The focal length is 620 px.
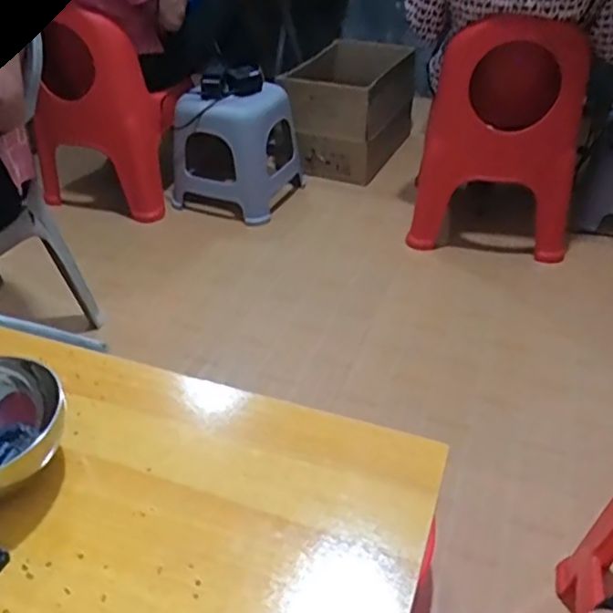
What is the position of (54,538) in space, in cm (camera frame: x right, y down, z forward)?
(-15.8, 14.5, 38.8)

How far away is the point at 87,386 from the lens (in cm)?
49.1

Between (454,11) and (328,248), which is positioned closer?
(454,11)

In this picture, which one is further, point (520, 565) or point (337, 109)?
point (337, 109)

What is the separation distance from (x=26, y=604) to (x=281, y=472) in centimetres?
16.8

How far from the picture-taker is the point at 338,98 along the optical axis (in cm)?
170.5

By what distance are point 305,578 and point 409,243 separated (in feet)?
4.12

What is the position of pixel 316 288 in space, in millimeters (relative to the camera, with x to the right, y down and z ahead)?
(24, -41, 1426)

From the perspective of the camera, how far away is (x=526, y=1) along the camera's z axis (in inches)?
46.42

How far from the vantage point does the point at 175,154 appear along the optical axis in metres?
1.68

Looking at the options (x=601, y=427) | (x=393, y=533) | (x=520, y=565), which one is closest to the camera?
(x=393, y=533)

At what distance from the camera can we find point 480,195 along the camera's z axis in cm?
157.1

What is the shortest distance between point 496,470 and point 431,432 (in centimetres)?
12.4

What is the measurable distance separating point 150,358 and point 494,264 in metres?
0.83

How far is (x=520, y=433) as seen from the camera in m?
1.09

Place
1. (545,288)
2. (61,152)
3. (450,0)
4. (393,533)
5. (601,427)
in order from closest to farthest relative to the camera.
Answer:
1. (393,533)
2. (601,427)
3. (450,0)
4. (545,288)
5. (61,152)

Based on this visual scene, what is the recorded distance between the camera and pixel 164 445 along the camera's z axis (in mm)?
443

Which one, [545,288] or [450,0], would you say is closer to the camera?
[450,0]

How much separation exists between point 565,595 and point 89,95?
1434 mm

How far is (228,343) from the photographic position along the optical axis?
129.7 centimetres

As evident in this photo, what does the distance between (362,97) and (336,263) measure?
1.566ft

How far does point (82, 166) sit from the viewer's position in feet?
5.39

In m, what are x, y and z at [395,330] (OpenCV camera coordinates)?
(0.186, 0.050, 1.293)
